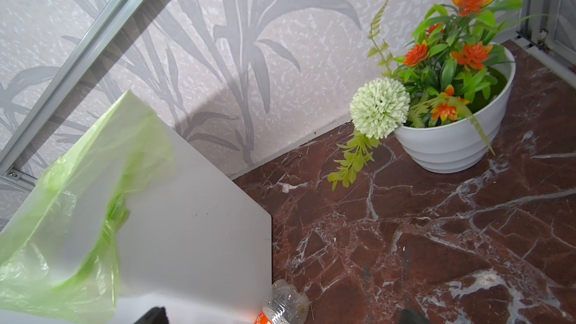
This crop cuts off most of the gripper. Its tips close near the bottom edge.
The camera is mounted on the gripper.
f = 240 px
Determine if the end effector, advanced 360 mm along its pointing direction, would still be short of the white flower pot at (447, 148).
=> no
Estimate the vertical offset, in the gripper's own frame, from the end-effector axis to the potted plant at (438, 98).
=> Move 0.053 m up.
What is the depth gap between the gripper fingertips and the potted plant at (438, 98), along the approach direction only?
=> I'd say 0.183 m.
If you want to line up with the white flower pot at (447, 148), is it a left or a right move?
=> Hmm, right.
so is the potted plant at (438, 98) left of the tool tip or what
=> no
